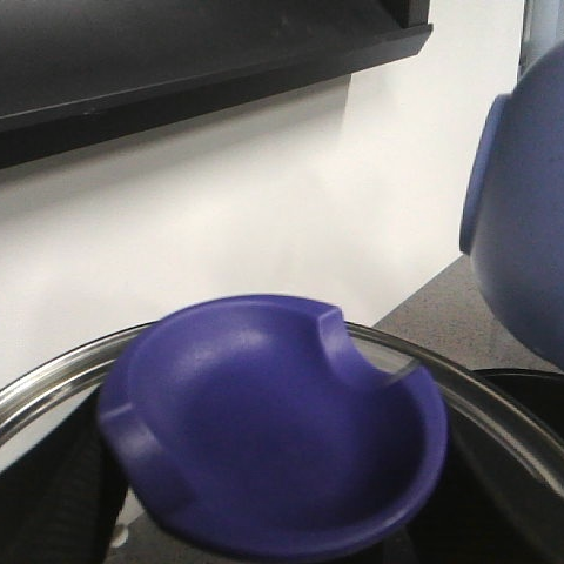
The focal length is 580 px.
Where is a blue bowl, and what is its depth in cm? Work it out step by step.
Location: (257, 435)
Endpoints: (99, 417), (445, 438)
Apparent size = √((445 - 99)² + (438 - 417)²) = 347 px
Actual size ≈ 5.8 cm
Distance = focal length × actual size / apparent size = 580 × 5.8 / 347 = 9.7 cm
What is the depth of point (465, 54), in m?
0.661
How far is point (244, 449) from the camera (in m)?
0.104
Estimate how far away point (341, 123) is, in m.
0.524
